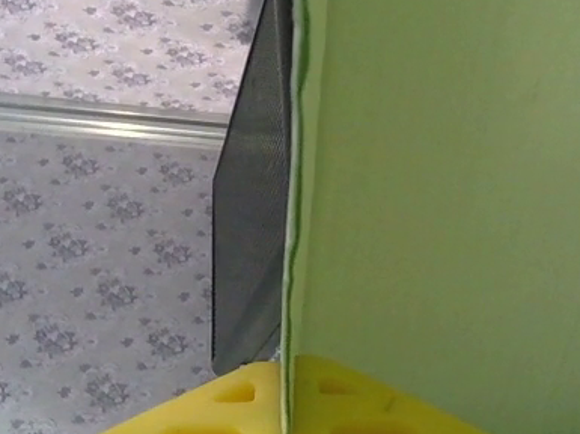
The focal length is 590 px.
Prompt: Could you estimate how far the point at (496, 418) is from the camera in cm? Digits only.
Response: 17.8

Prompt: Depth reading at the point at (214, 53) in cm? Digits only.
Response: 70.8

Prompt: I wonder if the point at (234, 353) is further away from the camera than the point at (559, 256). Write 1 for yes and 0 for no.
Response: 1

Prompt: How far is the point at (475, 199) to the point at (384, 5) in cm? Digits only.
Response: 5.4

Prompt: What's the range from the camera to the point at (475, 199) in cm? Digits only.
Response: 14.9

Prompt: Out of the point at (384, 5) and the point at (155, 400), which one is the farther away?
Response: point at (155, 400)

